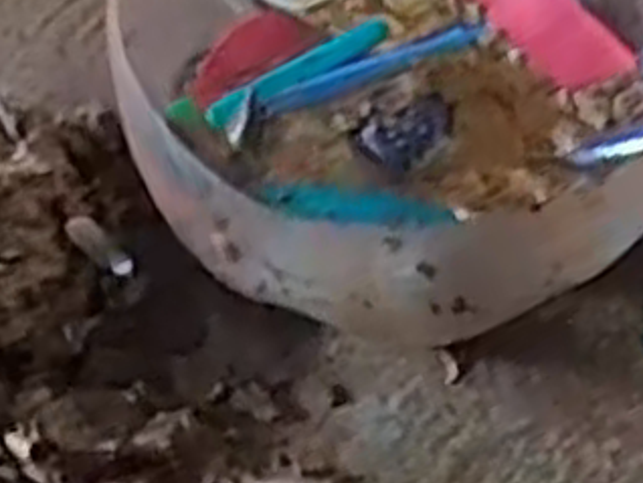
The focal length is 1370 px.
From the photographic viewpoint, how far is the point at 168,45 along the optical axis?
0.652m

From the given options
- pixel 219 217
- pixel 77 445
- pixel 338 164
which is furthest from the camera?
pixel 338 164

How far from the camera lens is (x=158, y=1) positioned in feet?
2.103

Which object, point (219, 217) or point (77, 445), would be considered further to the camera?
point (77, 445)

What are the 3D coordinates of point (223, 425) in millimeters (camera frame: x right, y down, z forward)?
(-43, 81, 596)

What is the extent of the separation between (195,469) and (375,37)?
0.741 feet

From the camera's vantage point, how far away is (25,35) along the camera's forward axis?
0.699 meters

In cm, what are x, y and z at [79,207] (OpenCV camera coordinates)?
(-10.9, -1.5, 61.3)

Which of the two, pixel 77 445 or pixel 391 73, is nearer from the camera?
pixel 77 445

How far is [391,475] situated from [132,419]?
114 millimetres

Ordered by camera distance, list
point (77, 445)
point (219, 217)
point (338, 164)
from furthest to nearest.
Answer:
point (338, 164)
point (77, 445)
point (219, 217)

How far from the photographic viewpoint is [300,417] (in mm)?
601

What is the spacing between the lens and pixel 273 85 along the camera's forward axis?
0.658 m

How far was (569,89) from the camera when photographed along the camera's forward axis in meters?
0.654

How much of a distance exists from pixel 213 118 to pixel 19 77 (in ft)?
0.358

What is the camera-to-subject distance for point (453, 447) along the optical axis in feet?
1.949

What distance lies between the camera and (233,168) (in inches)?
24.71

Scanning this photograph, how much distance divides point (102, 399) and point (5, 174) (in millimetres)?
107

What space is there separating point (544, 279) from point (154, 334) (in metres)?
0.190

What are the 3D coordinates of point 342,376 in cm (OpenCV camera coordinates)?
(0.9, 6.1, 61.4)

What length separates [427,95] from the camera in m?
0.648

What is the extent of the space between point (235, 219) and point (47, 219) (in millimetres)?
121
